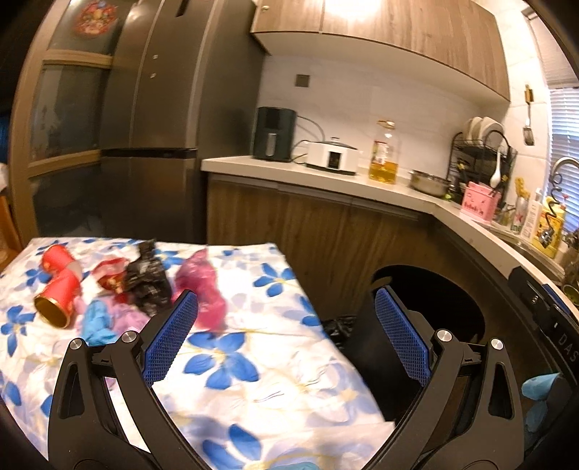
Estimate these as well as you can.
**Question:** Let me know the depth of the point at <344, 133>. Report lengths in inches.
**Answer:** Approximately 48.7 inches.

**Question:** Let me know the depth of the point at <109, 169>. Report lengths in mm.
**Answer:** Approximately 880 millimeters.

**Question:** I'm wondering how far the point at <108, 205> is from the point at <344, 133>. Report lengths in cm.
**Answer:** Approximately 149.0 centimeters.

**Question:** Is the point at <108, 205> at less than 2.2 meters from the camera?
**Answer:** Yes.

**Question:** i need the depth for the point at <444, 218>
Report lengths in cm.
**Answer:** Approximately 62.6 centimeters.

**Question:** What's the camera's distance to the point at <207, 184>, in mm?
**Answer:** Approximately 956 millimeters.

